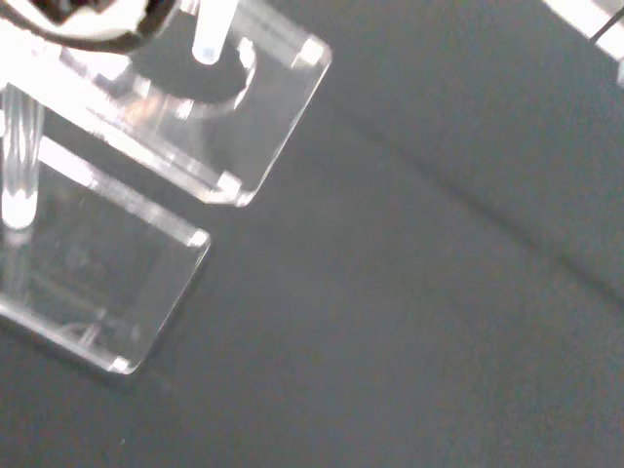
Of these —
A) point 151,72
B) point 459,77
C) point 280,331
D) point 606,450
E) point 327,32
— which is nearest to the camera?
point 280,331

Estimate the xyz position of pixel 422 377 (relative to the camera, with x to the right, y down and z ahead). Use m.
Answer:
(0.076, 0.101, 0.421)

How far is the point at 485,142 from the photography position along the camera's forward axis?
55.8 centimetres

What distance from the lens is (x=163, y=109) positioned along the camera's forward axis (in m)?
0.198

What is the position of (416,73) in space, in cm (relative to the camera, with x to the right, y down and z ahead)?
(9.5, -15.1, 55.7)

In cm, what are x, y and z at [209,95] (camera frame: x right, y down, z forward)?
(-7.8, -10.4, 44.3)

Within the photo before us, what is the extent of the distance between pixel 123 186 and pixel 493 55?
0.420m

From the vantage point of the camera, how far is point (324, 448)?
369mm

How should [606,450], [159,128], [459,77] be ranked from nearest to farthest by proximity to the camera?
[159,128] < [606,450] < [459,77]

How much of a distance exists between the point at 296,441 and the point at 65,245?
18.0 cm

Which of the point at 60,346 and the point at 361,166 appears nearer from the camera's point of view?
the point at 60,346

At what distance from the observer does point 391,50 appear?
0.555m

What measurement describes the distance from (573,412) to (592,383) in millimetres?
37

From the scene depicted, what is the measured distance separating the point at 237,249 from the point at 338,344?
94mm

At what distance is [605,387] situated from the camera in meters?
0.494

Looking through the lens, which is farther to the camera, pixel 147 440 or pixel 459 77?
pixel 459 77

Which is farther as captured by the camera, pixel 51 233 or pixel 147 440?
pixel 51 233

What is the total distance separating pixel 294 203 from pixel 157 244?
0.108 meters

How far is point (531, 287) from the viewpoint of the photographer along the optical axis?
1.661ft

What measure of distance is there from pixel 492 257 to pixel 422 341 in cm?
11.3

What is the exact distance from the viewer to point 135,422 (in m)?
0.329

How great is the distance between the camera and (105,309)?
13.62 inches

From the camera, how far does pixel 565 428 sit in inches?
18.03
